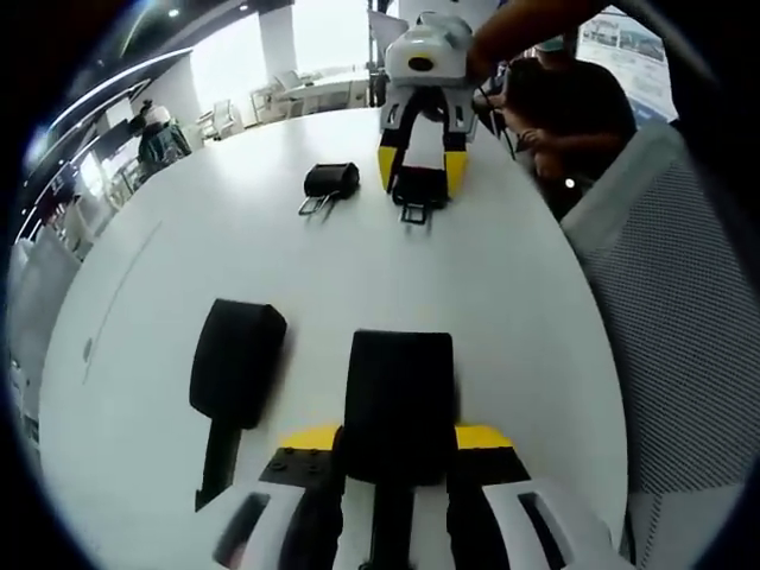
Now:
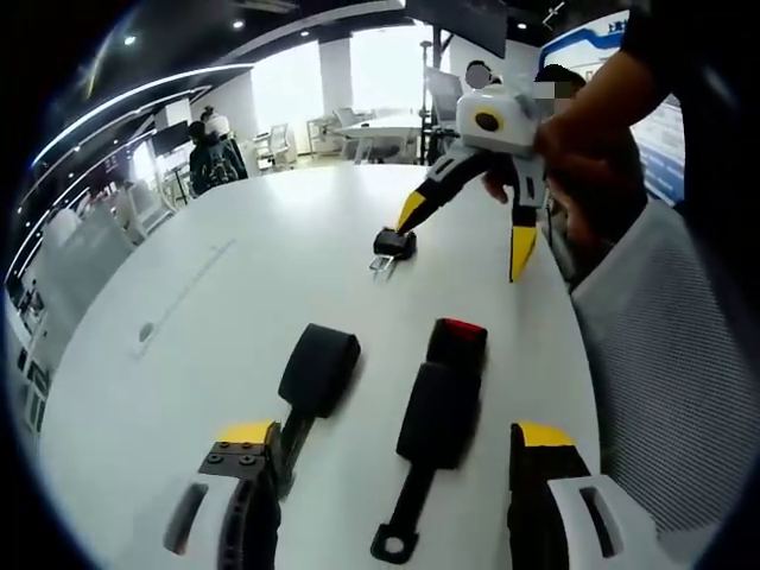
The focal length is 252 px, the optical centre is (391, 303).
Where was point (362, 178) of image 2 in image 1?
[300, 128]
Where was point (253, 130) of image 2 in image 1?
[196, 112]
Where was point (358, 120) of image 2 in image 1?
[302, 82]
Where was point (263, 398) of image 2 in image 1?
[187, 406]
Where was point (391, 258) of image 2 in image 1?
[326, 198]
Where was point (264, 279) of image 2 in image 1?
[186, 256]
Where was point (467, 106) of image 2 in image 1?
moved
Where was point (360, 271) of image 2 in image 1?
[292, 221]
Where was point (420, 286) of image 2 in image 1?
[366, 226]
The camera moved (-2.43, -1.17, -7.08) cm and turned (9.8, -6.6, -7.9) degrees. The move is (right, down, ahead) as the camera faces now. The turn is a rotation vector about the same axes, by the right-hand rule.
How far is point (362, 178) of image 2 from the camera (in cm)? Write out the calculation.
Match in image 1: (300, 128)
Lens distortion: too large to triangulate
Depth ≈ 58.1 cm
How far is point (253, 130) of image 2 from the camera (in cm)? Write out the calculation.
Match in image 1: (196, 112)
Lens distortion: too large to triangulate
Depth ≈ 340.4 cm
